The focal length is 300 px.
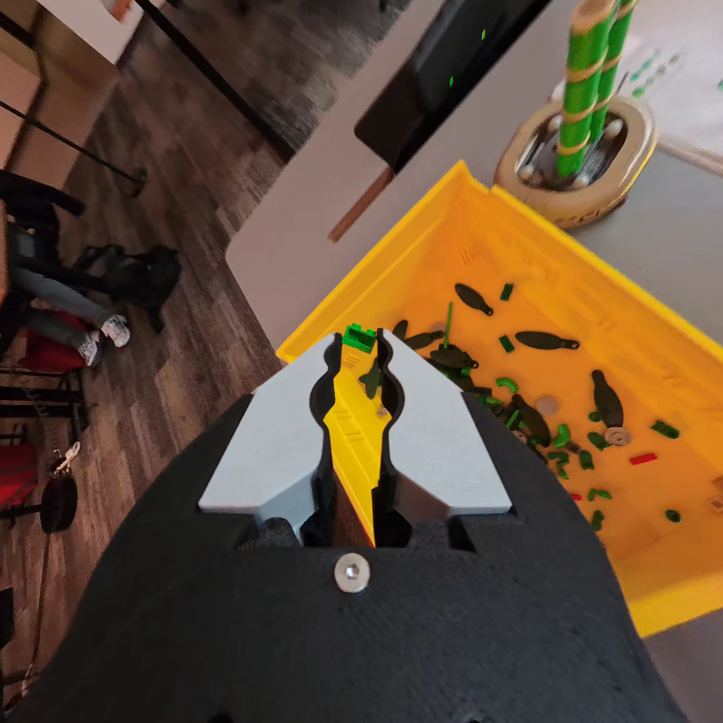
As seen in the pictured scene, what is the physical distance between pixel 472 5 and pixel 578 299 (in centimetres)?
32.1

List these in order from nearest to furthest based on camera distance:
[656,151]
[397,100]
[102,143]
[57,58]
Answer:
[656,151] → [397,100] → [102,143] → [57,58]

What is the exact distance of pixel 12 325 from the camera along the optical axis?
4.701 ft

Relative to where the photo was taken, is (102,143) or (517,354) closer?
(517,354)

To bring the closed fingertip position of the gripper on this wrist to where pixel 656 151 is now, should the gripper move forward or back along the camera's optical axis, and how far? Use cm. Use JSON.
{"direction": "forward", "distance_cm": 9.2}

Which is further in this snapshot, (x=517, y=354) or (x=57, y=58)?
(x=57, y=58)

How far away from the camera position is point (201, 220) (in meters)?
1.891

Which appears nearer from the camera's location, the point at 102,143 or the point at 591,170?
the point at 591,170

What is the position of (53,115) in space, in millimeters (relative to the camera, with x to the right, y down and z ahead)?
(-3993, -3187, 3934)

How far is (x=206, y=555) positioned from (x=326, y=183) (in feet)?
1.514

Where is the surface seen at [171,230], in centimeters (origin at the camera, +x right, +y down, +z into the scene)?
(-129.0, -89.0, 205.6)

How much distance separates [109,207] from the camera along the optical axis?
8.622ft

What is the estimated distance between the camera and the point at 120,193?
2.564m

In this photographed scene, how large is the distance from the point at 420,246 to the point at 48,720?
0.885 ft

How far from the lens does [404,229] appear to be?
23.3cm

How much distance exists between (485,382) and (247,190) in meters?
1.885

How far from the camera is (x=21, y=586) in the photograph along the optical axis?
7.657 ft

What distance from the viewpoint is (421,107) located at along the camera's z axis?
340 millimetres

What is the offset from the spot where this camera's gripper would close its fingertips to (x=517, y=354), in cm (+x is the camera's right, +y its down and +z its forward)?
(14.0, 0.8, 11.8)

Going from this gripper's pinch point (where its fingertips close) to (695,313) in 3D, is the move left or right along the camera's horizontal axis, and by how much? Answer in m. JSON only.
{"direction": "right", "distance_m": 0.242}

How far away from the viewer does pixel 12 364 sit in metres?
2.289

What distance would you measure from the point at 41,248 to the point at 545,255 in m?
2.803

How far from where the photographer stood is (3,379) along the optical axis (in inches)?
95.82

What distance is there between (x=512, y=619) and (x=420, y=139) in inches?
17.56

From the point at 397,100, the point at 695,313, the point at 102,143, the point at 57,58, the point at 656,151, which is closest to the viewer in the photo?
the point at 695,313

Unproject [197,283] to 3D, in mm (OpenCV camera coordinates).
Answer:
(-981, -464, 1811)

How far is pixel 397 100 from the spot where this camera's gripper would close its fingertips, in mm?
384
